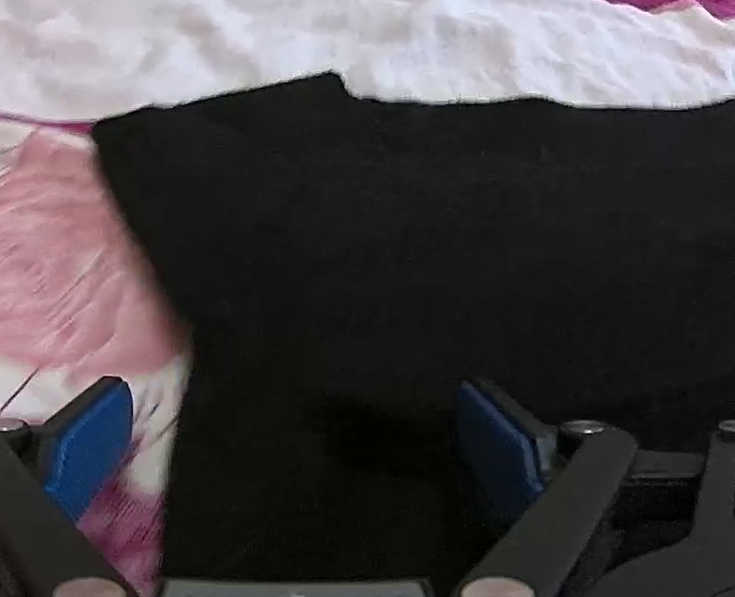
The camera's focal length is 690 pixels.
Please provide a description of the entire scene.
A black piece of cloth that resembles a garment lies spread out and fills much of the view. Beneath it is fabric in white, pink and magenta, visible along the top and the left side. The dark arms of a gripper, fitted with blue pads, extend into view from the bottom.

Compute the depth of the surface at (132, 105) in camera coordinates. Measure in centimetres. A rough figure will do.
29 centimetres

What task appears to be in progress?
Possibly handling or folding a garment.

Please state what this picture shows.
The picture shows a gripper with blue pads positioned over a black cloth item, apparently a garment, spread out on patterned fabric.

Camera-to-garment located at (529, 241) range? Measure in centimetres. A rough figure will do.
23 centimetres

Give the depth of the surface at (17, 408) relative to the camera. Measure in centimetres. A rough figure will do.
16 centimetres

